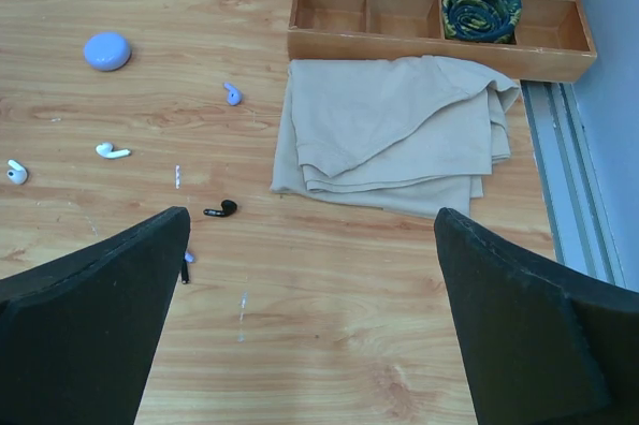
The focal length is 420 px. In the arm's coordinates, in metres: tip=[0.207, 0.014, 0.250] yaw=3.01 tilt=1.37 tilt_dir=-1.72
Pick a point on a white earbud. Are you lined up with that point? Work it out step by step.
White earbud: at (103, 148)
Spot straight below the gripper: (307, 323)
Gap right in the picture ≈ -0.213 m
Gap up in the picture ≈ 0.166 m
Picture right, in the arm's axes = (cos(yaw), sin(yaw)) = (cos(3.01), sin(3.01)) = (-0.991, 0.131)
Picture up, in the arm's axes = (-sin(yaw), cos(yaw)) = (-0.131, -0.991)
Move = gap right × picture right + gap up × picture up = -0.213 × (-0.991, 0.131) + 0.166 × (-0.131, -0.991) = (0.189, -0.192) m
Goal = tip + move = (0.207, 0.014) + (0.189, -0.192) = (0.396, -0.178) m
Distance to move = √(0.189² + (-0.192)²) = 0.269 m
Lined up (within 0.02 m)? 0.269 ≥ 0.02, so no
